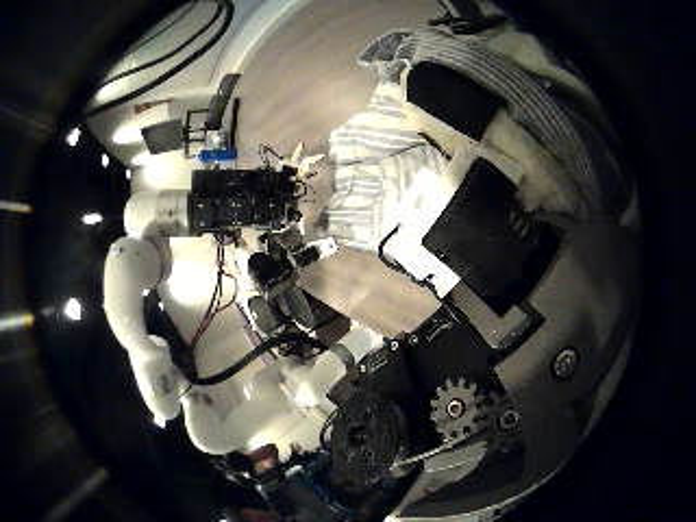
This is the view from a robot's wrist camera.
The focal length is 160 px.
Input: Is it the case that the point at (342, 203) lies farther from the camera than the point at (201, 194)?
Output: Yes
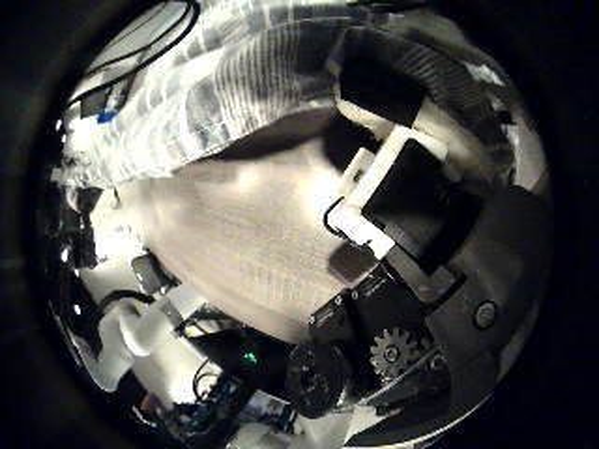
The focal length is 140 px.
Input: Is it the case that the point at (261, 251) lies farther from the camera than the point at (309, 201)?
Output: Yes
